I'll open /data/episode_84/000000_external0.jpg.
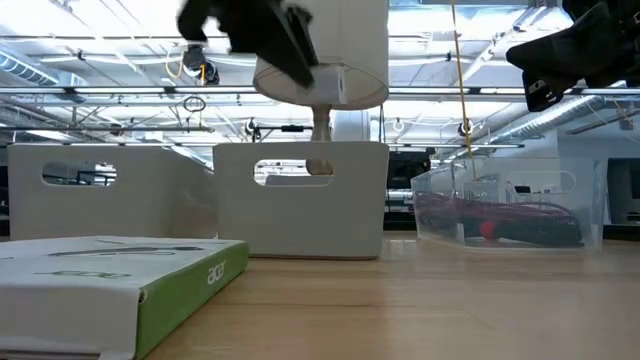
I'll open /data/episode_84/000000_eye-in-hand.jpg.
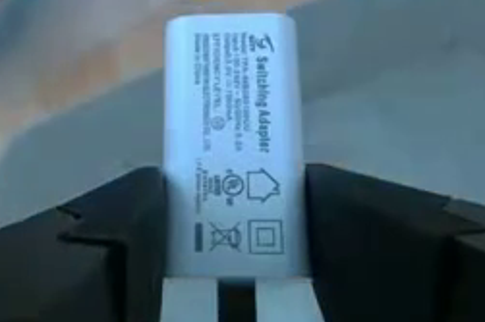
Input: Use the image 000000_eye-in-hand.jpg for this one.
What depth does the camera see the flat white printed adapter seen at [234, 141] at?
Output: 4.0 inches
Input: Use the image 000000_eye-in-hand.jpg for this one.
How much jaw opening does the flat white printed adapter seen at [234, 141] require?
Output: 0.9 inches
